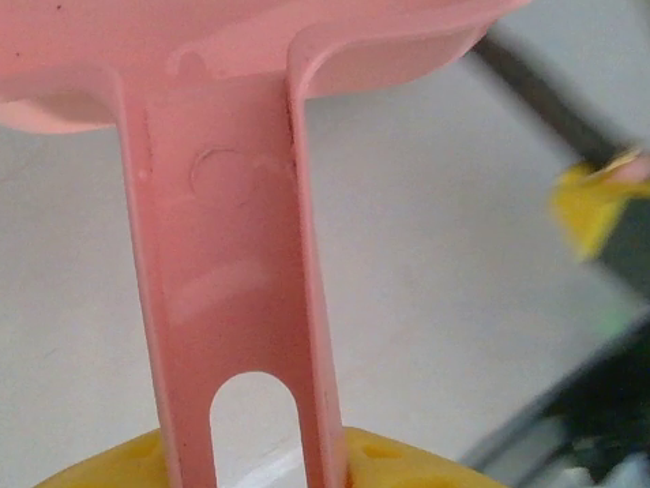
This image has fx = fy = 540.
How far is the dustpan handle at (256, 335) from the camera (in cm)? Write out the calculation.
Real size ≈ 2.4 cm
Edge pixels: (149, 349), (325, 327)
Size in the image = √((325 - 149)² + (349 - 327)²) = 177 px
Depth = focal length · real size / size in the image = 540 · 2.4 / 177 = 7.3 cm
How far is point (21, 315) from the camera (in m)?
0.250
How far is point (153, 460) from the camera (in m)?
0.078
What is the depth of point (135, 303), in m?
0.274
